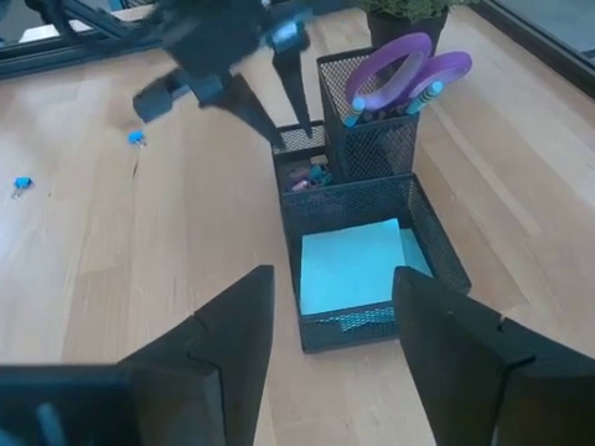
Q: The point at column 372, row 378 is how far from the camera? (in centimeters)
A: About 24.9 centimeters.
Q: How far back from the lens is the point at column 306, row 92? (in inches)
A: About 18.9 inches.
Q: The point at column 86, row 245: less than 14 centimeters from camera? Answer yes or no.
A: No.
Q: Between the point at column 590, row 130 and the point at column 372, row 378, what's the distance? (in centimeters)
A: About 32.2 centimeters.
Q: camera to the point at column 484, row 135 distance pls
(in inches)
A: About 15.4 inches.
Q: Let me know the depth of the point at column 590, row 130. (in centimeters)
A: About 37.6 centimeters.
